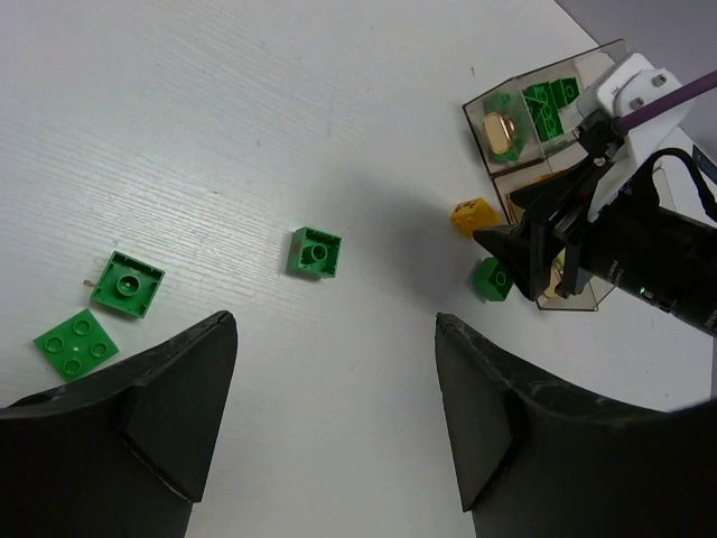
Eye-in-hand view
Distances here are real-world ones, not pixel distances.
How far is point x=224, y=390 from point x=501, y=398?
8.8 centimetres
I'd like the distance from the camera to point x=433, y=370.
40.4 centimetres
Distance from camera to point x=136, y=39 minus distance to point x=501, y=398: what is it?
21.2 centimetres
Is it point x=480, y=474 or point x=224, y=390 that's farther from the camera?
point x=224, y=390
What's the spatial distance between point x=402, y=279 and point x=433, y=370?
8.9 centimetres
